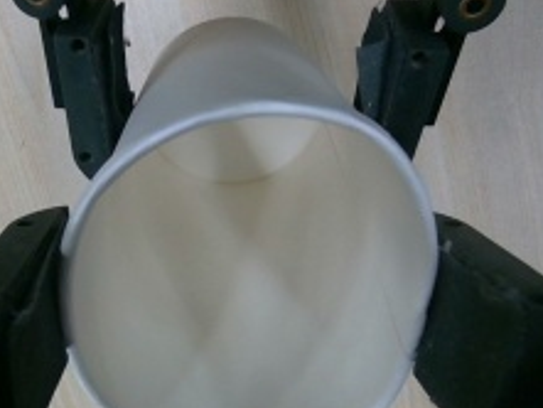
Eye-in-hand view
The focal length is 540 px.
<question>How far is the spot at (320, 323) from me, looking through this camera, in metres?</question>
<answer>0.096 m</answer>
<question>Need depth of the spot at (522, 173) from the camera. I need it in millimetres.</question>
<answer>205 mm</answer>
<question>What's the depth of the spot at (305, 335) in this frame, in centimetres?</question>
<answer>9.6 cm</answer>
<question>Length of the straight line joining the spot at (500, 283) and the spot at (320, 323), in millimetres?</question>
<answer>34 mm</answer>
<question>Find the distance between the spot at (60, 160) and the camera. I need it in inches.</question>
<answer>8.5 in</answer>
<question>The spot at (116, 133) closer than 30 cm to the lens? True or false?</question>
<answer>True</answer>
